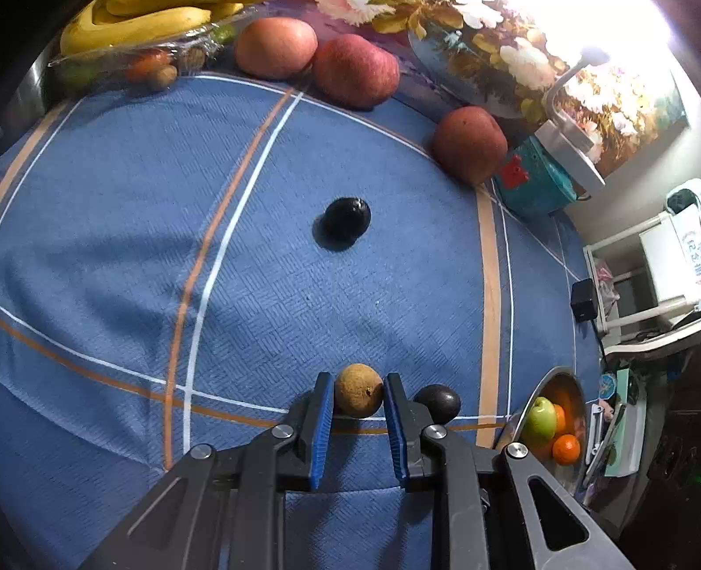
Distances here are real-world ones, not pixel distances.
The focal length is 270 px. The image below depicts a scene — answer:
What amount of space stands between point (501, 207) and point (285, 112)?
24.2 cm

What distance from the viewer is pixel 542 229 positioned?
32.2cm

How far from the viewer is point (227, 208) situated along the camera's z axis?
13.5 centimetres

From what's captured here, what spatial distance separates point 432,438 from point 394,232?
13.6 centimetres

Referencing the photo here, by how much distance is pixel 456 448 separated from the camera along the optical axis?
64 mm

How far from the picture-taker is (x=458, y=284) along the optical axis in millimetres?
192

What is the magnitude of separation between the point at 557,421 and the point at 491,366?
107 millimetres

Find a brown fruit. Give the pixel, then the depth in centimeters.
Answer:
(358, 390), 11.5 centimeters

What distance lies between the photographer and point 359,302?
0.499 ft

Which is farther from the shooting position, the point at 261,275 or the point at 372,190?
the point at 372,190

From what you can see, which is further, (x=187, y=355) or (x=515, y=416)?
(x=515, y=416)

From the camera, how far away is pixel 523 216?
28.7 cm

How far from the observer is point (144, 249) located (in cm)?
10.8

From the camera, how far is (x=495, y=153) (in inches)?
7.87

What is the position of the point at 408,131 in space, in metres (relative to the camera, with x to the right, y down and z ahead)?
(0.056, -0.152, 0.231)

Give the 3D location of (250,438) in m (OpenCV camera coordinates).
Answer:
(-0.048, 0.071, 0.105)

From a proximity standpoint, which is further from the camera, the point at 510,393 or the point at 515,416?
the point at 510,393

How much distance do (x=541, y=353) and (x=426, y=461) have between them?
24.9 cm
